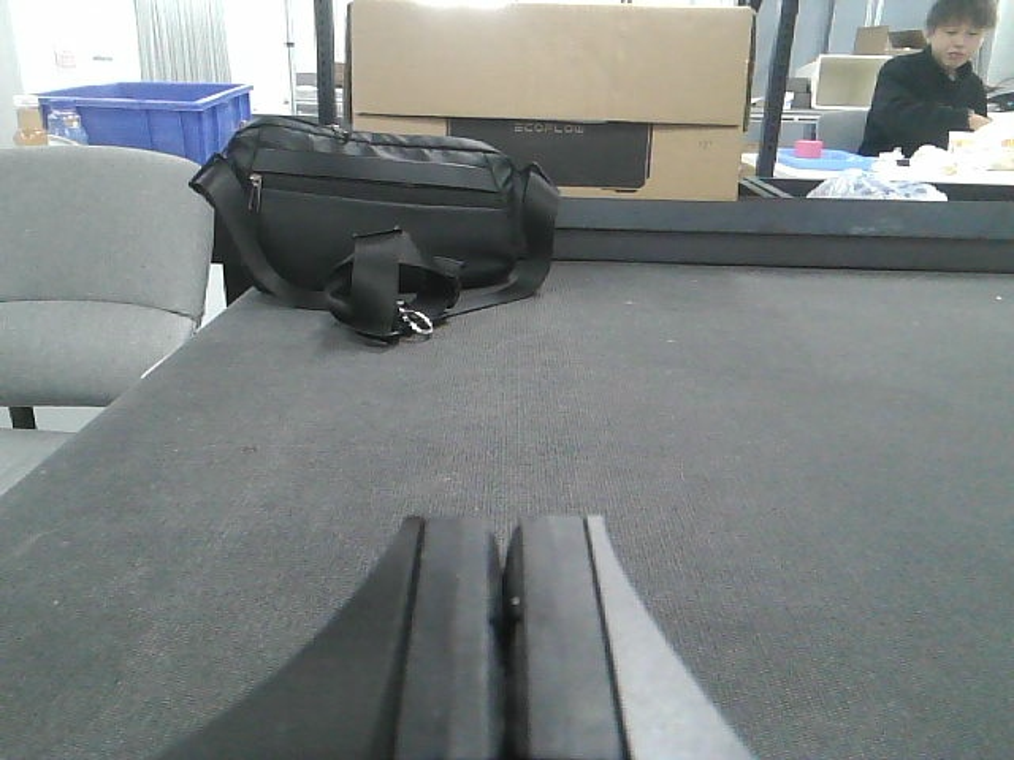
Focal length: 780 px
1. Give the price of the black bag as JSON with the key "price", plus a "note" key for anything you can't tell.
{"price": null, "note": "The photo doesn't show what the bag cost, so I can't tell."}
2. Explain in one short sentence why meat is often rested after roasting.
Resting lets the juices settle back into the meat, so less runs out when it is carved.
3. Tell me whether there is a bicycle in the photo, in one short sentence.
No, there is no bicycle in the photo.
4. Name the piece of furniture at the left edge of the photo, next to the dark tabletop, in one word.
Chair
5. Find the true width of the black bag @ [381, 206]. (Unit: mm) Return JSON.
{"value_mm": 325}
